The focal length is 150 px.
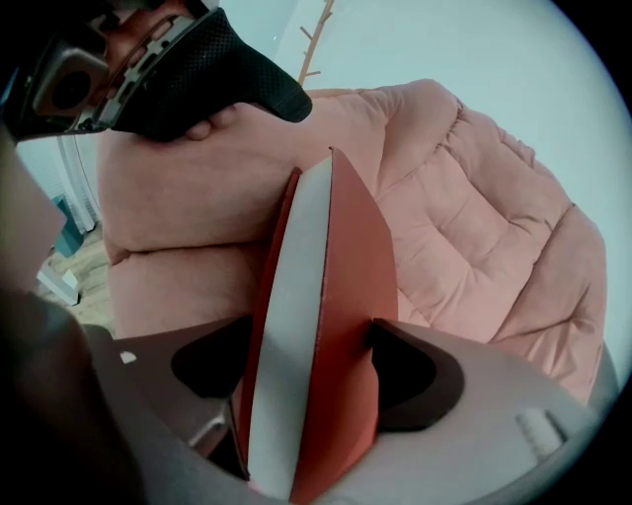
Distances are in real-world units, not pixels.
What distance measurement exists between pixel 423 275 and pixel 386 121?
29.4 centimetres

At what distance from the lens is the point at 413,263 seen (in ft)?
0.826

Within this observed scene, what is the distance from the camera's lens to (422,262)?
0.245m

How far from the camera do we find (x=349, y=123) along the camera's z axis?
17.3 centimetres

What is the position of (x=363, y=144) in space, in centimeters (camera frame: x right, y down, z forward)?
(7.6, -16.0, 19.3)

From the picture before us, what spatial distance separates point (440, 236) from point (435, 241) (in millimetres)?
21

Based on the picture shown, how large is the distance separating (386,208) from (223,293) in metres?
0.303

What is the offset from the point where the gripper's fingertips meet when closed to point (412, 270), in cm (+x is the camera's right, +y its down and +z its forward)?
(19.3, -1.4, 14.6)

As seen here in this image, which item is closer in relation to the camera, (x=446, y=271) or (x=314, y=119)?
(x=314, y=119)

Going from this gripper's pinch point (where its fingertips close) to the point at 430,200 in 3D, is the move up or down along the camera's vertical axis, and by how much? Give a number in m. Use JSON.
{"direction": "up", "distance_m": 0.153}

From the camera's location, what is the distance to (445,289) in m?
0.213

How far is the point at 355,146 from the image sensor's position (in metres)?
0.186

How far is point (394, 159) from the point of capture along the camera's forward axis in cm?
24.8

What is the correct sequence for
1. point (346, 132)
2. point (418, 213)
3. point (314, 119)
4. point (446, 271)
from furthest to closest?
1. point (418, 213)
2. point (446, 271)
3. point (346, 132)
4. point (314, 119)

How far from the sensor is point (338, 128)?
0.164 metres

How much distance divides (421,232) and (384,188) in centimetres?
11.5

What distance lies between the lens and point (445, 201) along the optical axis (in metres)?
0.237

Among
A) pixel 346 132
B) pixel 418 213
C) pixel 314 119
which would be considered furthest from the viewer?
pixel 418 213

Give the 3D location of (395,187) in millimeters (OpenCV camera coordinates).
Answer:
(171, -131, 278)

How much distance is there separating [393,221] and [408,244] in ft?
0.171

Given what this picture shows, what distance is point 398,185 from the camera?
0.904 feet

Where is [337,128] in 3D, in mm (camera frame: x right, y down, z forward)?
(31, -160, 164)

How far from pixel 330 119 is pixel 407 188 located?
208 millimetres

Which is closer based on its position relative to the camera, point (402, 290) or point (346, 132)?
point (346, 132)

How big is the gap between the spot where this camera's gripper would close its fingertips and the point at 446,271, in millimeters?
277

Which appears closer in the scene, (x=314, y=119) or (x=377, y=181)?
(x=314, y=119)
